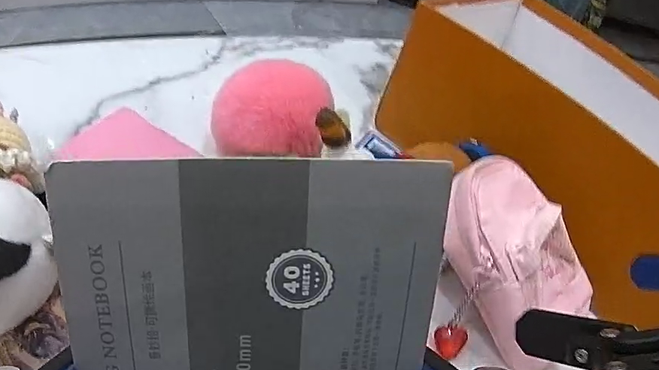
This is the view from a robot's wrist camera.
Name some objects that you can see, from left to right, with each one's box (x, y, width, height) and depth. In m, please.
1. pink fluffy ball: [211, 59, 122, 99]; 0.346 m
2. red heart charm: [433, 325, 35, 36]; 0.299 m

